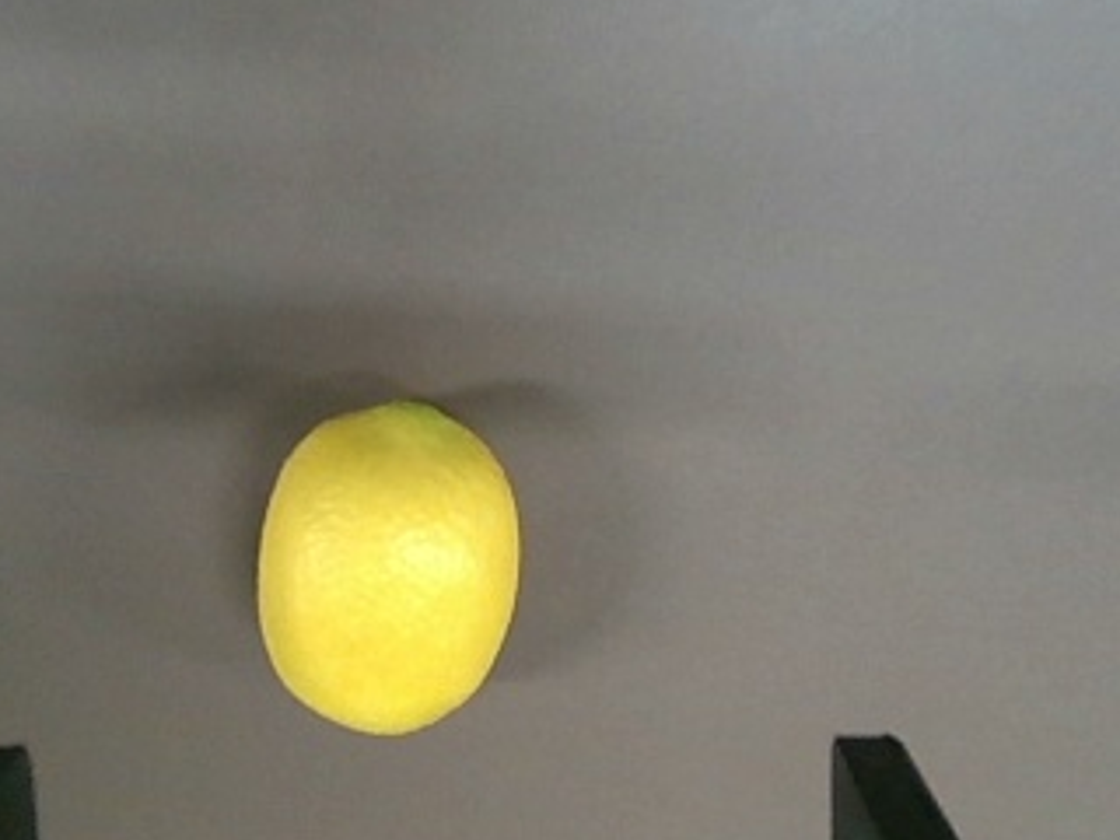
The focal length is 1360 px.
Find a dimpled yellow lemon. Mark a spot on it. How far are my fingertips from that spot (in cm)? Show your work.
Where the fingertips would meet: at (437, 757), depth ≈ 16.4 cm
Dimpled yellow lemon: at (390, 530), depth ≈ 28.0 cm
Forward = object depth - fingertip depth = 28.0 - 16.4 = 11.6 cm
Right of the fingertips ≈ -1.7 cm
Down from the fingertips ≈ -0.5 cm
Total distance = √(forward² + right² + down²) = √(11.6² + (-1.7)² + (-0.5)²) = 11.7 cm
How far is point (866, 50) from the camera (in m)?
0.303
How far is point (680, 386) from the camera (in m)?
0.326
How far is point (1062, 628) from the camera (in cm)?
34.2
